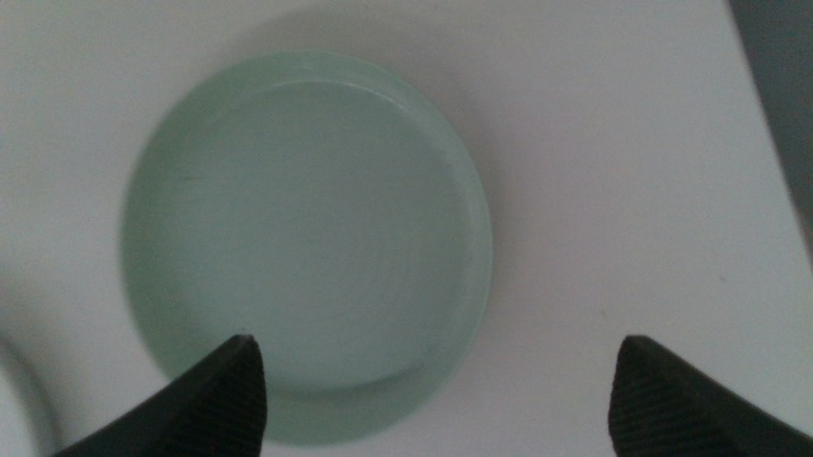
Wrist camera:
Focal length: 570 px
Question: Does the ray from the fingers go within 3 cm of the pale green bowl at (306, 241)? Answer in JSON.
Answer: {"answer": false}

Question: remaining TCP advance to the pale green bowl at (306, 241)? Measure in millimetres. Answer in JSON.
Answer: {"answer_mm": 176}

